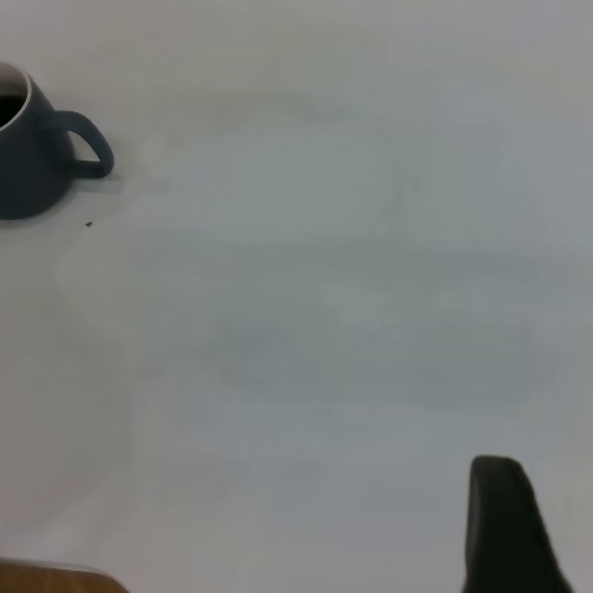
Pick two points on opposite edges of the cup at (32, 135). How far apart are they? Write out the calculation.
Real size ≈ 10.2 cm
Endpoints: (32, 79), (32, 216)
Apparent size = 216 - 79 = 137 px
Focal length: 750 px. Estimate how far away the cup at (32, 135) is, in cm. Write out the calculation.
Distance = focal length × real size / apparent size = 750 × 10.2 / 137 = 55.8 cm
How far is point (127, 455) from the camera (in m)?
0.48
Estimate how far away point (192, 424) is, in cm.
49.1
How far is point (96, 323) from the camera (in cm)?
52.8
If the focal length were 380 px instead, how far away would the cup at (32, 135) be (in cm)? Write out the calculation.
Distance = focal length × real size / apparent size = 380 × 10.2 / 137 = 28.3 cm
